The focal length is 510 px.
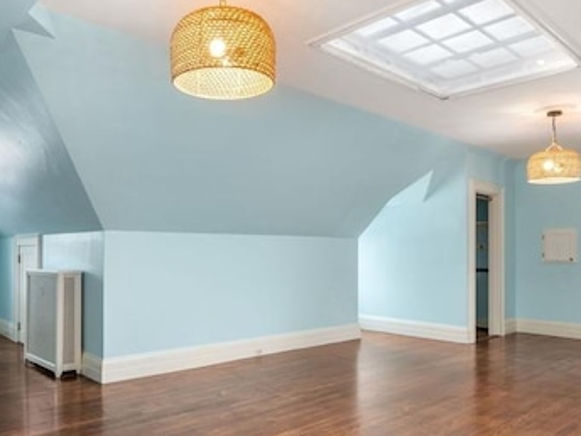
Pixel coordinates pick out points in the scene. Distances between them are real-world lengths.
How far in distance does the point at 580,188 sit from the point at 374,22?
17.6ft

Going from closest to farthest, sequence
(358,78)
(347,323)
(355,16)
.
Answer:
(355,16), (358,78), (347,323)

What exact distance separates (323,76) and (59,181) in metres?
2.33

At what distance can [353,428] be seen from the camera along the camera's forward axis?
132 inches

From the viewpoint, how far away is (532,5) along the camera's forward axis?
9.90 ft

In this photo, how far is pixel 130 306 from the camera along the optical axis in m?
4.52

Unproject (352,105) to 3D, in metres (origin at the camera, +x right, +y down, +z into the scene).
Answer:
(0.52, -0.99, 4.65)

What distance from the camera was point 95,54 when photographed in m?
3.14

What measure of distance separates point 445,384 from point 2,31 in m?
4.30

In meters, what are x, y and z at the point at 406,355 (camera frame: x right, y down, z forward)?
(1.27, 1.55, 5.78)

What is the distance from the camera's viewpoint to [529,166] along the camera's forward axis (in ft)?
16.3

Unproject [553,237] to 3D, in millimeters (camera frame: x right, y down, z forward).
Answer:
(3543, 288, 7389)

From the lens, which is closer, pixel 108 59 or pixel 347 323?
pixel 108 59

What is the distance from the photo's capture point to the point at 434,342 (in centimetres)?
664

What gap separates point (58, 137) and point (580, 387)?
4.73 m

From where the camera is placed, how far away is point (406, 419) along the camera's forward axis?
3.56 metres

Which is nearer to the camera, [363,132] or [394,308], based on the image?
[363,132]

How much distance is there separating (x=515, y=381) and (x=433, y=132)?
265cm

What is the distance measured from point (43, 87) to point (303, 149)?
239 cm

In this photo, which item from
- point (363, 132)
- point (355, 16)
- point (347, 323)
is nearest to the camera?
point (355, 16)

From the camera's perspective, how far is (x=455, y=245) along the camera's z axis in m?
6.79

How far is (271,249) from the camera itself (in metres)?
5.86

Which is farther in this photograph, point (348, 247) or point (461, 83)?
point (348, 247)
